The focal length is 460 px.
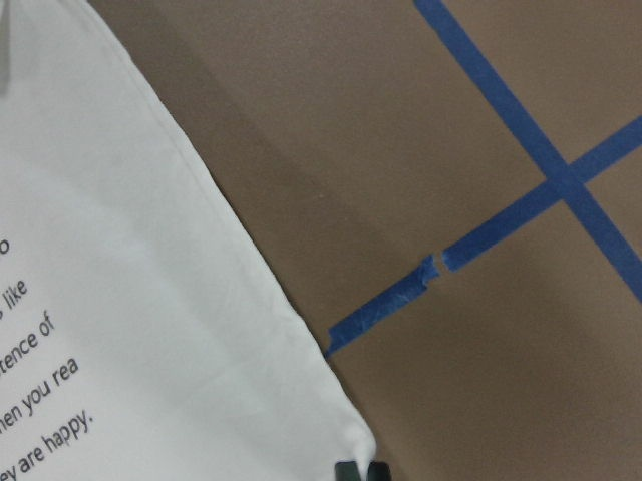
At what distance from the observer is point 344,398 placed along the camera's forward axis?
19.3 centimetres

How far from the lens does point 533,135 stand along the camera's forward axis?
19.5cm

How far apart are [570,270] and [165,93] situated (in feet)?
0.651

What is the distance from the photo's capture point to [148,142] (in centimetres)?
21.8

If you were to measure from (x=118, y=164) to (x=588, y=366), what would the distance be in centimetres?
22.4

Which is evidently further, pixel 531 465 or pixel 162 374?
pixel 162 374

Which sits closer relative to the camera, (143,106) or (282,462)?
(282,462)

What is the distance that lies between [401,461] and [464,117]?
0.150 m

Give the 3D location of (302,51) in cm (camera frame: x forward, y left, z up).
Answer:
(21.3, 0.9, 8.6)

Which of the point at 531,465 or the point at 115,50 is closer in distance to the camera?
the point at 531,465

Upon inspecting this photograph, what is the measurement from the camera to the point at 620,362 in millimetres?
186

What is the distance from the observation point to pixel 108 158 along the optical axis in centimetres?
22.1

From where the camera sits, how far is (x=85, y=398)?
219 millimetres

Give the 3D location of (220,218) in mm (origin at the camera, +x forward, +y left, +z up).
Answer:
(212, 47, 9)

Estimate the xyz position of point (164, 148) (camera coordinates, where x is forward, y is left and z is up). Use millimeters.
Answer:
(217, 74, 42)

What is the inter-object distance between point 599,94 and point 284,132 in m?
0.134

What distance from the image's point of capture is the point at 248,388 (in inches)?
7.98

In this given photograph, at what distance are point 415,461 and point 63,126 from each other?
226mm

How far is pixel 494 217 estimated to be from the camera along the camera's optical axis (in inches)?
7.73

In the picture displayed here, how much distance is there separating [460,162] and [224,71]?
0.117 meters

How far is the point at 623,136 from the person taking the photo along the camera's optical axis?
18.9 cm
